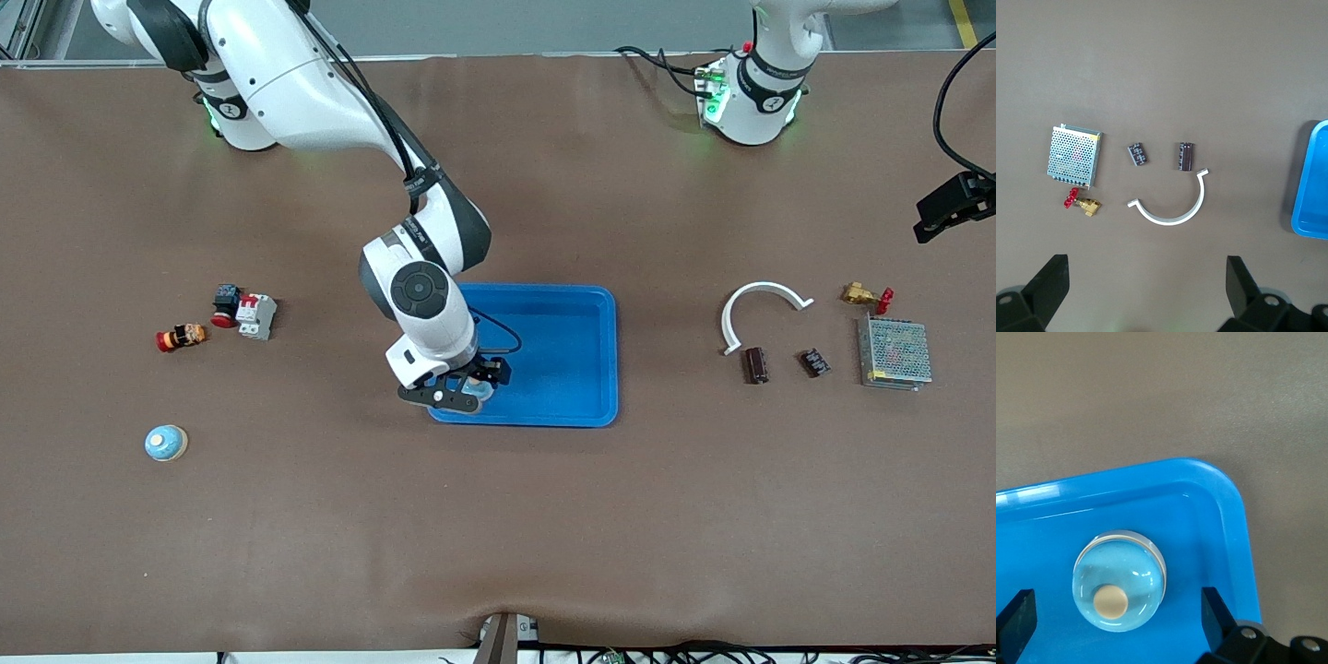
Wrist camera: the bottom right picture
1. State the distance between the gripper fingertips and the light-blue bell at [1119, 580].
It measures 7 mm.
